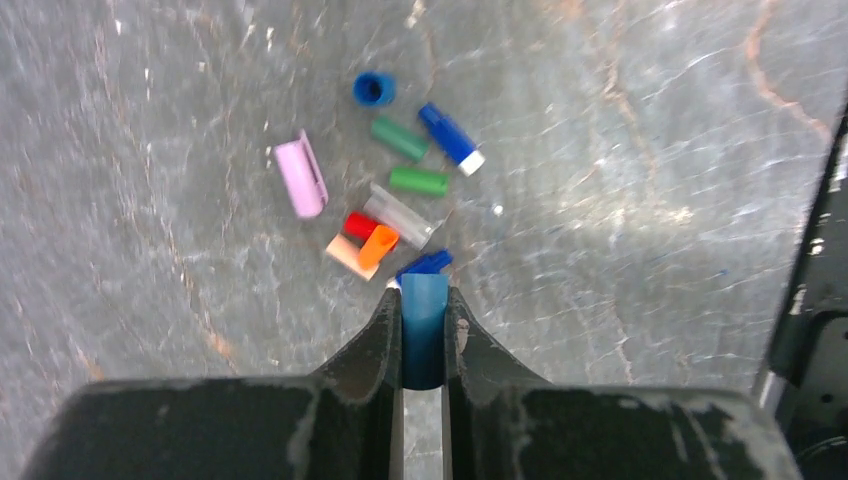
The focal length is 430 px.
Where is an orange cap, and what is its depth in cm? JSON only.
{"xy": [384, 237], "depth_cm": 23.2}
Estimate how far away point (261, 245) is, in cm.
25.8
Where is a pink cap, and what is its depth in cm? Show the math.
Position in the image: (295, 157)
Edges: (290, 142), (316, 215)
Apparent size = sqrt((316 - 290)**2 + (215 - 142)**2) = 77 px
Actual size ~ 3.9 cm
Depth = focal length * actual size / apparent size = 430 * 3.9 / 77 = 21.8 cm
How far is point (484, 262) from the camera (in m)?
0.248
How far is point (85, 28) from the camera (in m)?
0.232
